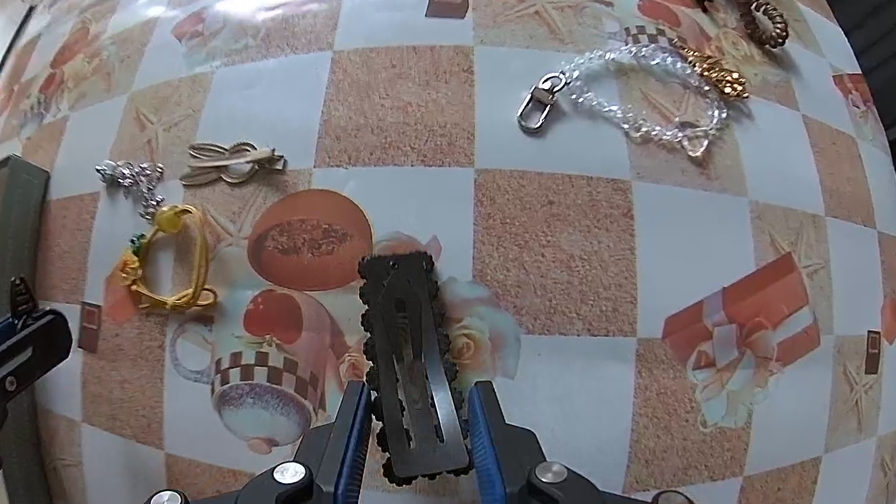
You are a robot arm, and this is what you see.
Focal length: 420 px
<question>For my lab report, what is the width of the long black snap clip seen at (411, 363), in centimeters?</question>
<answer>Around 2.5 cm.</answer>
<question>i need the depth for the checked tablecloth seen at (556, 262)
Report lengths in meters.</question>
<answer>Around 0.151 m.</answer>
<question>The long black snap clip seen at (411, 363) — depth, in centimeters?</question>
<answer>Around 12.2 cm.</answer>
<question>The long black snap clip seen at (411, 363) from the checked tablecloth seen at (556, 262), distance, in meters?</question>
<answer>Around 0.069 m.</answer>
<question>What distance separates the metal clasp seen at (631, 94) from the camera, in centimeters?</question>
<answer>Around 15.6 cm.</answer>
